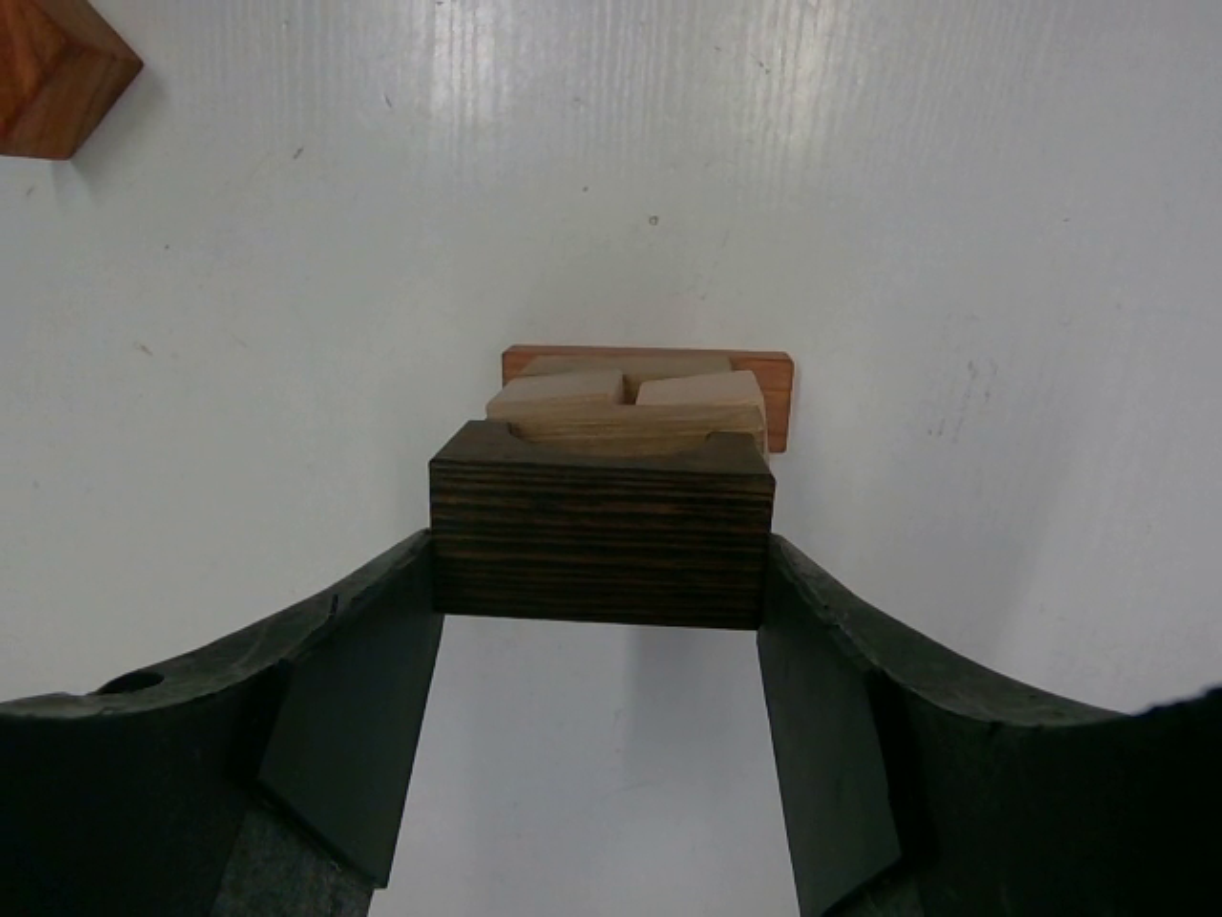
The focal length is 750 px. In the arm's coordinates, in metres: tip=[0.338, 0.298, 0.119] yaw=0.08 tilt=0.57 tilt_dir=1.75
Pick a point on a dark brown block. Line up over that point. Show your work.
Dark brown block: at (602, 545)
Spot straight below the gripper: (599, 547)
Error right in the picture ≈ 0.003 m
Error up in the picture ≈ 0.007 m
Picture right, in the arm's axes = (cos(yaw), sin(yaw)) = (cos(0.08), sin(0.08)) = (0.997, 0.080)
Picture up, in the arm's axes = (-sin(yaw), cos(yaw)) = (-0.080, 0.997)
Move = error right × picture right + error up × picture up = 0.003 × (0.997, 0.080) + 0.007 × (-0.080, 0.997) = (0.002, 0.007) m
Goal = tip + move = (0.338, 0.298) + (0.002, 0.007) = (0.340, 0.305) m
Distance to move = √(0.002² + 0.007²) = 0.007 m
Lined up to begin with (within 0.02 m)? 0.007 < 0.02, so yes
